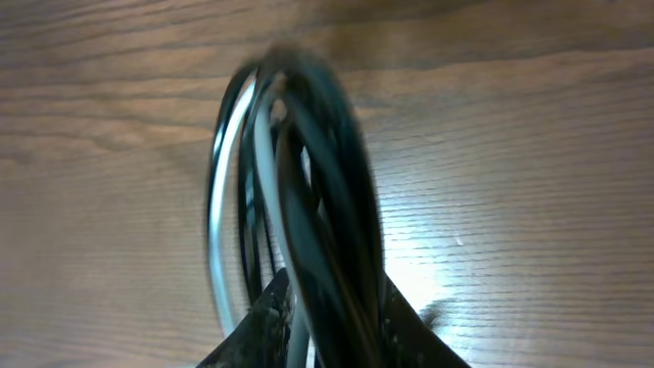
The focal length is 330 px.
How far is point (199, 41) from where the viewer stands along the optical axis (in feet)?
0.649

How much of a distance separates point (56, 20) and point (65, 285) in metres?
0.209

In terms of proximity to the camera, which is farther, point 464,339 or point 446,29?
point 464,339

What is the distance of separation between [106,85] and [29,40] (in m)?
0.064

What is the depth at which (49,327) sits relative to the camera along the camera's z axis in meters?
0.299

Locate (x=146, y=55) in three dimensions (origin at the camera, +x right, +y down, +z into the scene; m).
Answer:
(-0.112, -0.080, 0.208)

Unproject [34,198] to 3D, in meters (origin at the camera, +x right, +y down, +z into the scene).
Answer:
(-0.231, 0.013, 0.262)

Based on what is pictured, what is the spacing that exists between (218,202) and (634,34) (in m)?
0.240

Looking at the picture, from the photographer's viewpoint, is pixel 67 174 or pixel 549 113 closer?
pixel 549 113

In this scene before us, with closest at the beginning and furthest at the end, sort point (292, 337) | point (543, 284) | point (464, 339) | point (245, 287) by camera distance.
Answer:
point (292, 337)
point (543, 284)
point (464, 339)
point (245, 287)

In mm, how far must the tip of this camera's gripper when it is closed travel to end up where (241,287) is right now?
162

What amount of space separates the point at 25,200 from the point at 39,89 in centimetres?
9.5

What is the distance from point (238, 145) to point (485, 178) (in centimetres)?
14.7

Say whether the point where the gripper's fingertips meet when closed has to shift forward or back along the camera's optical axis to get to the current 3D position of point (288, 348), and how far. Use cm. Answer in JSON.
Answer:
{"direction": "back", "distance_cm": 3.5}

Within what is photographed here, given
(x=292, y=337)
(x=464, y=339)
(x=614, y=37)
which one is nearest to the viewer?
(x=292, y=337)

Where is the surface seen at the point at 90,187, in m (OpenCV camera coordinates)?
(-0.175, 0.004, 0.246)

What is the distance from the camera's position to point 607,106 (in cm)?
16.1

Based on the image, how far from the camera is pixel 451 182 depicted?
0.613 feet

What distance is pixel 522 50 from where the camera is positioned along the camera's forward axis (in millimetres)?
162

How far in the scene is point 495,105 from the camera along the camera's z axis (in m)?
0.172

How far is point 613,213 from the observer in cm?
17.2

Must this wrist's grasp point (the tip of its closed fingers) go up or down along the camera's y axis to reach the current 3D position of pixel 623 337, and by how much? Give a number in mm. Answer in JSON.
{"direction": "down", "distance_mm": 54}

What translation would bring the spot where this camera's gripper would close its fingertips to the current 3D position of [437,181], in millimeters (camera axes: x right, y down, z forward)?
(65, -35, 94)

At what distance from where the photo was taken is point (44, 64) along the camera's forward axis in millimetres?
226

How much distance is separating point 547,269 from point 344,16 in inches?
7.11

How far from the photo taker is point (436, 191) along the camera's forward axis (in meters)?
0.190

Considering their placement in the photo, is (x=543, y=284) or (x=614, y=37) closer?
(x=614, y=37)
